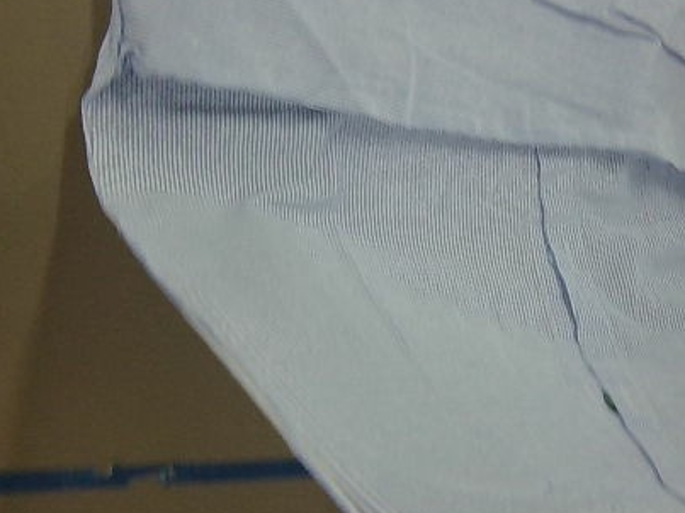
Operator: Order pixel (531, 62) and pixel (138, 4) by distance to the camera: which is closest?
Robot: pixel (138, 4)
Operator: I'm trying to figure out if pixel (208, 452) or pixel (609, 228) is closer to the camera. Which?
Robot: pixel (208, 452)
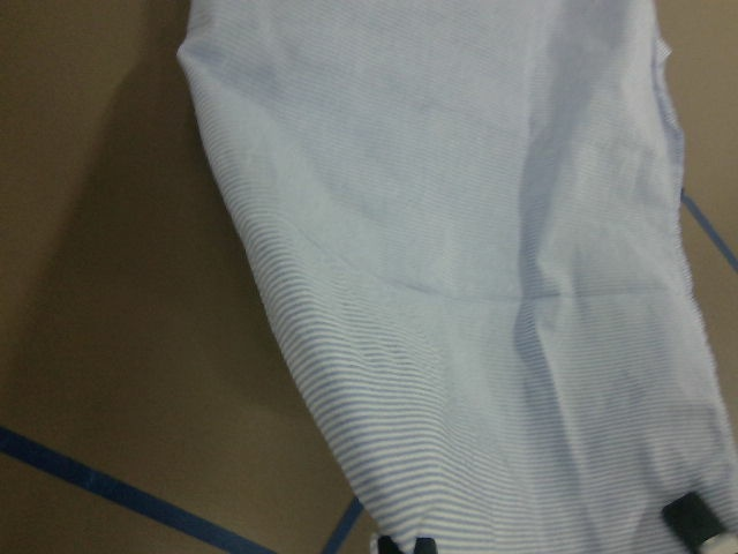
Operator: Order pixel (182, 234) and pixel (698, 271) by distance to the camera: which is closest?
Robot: pixel (182, 234)
